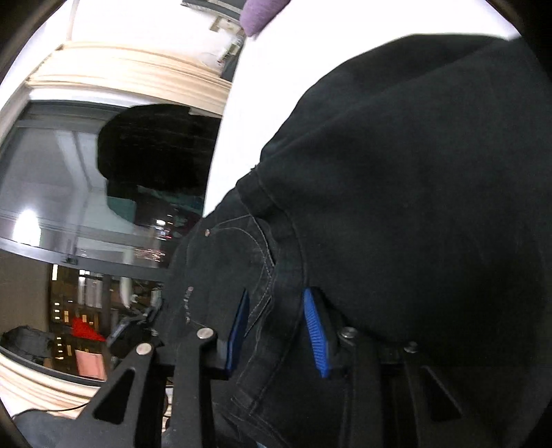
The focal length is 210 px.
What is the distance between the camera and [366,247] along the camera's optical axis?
10.3 cm

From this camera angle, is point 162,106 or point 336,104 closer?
point 336,104

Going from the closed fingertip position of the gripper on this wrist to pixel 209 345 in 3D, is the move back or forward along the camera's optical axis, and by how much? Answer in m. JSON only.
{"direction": "back", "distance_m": 0.054}

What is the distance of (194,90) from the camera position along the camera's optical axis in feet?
3.906

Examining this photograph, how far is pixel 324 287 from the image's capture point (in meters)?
0.113

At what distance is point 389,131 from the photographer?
9.6cm

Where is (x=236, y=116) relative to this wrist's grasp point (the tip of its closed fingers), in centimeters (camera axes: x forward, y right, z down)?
(25.5, -8.0, -27.0)

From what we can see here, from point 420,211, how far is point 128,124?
3.916 feet

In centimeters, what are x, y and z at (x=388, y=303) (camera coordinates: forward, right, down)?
(8.9, 5.5, 3.5)

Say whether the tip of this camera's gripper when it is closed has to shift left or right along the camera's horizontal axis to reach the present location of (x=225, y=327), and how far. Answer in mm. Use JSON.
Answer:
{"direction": "left", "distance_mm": 22}

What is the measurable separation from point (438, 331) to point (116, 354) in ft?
1.570

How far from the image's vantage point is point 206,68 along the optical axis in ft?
4.073

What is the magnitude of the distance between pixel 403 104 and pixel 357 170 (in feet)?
0.173

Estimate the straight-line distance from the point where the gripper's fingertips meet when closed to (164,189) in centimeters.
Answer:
105.5

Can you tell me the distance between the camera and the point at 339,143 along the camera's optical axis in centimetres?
11.4

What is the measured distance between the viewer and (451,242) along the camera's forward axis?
0.071 m

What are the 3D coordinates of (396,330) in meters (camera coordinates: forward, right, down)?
(0.082, 0.058, 0.047)

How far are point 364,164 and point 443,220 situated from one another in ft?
0.172

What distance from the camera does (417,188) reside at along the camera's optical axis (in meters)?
0.089

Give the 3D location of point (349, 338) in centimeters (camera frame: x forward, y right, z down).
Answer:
(7.3, 2.9, 4.2)

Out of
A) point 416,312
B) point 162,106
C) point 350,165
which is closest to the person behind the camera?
point 416,312

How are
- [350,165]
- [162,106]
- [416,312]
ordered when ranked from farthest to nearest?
[162,106] > [350,165] > [416,312]

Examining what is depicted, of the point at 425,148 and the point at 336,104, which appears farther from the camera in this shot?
the point at 336,104

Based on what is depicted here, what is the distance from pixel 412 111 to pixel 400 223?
0.066 metres

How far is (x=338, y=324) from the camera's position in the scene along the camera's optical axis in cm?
8.4

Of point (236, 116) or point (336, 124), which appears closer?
point (336, 124)
